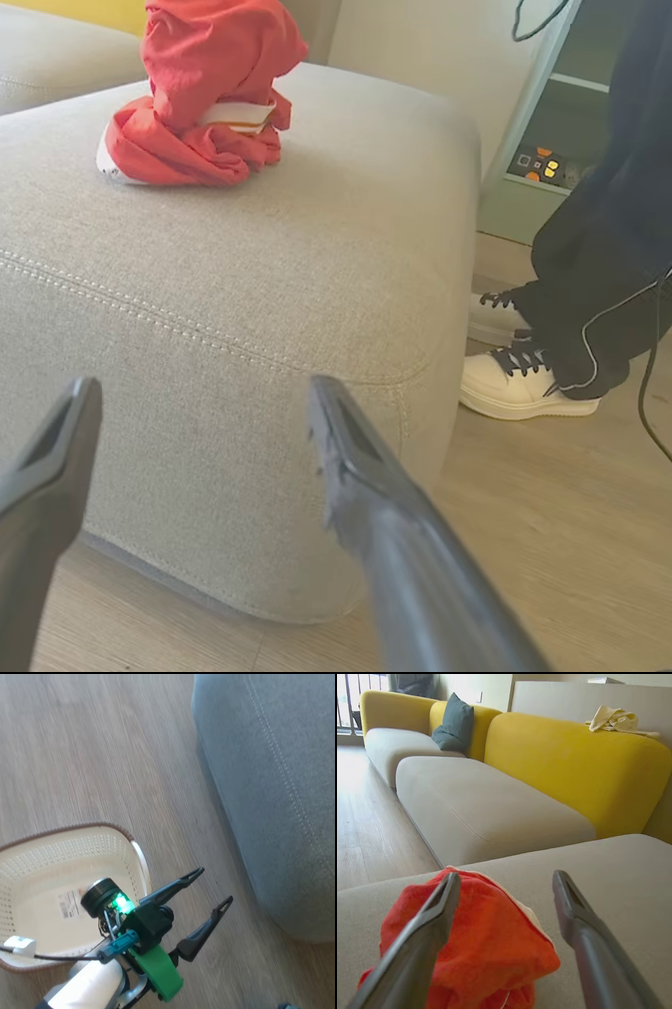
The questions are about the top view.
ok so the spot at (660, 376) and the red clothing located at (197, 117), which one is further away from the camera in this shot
the spot at (660, 376)
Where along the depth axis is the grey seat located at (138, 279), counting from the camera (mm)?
339 millimeters
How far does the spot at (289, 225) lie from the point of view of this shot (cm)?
41.8 centimeters
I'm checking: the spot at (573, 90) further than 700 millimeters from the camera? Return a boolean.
true
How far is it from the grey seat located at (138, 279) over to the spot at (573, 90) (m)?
1.506 meters
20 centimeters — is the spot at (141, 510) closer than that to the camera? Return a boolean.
false
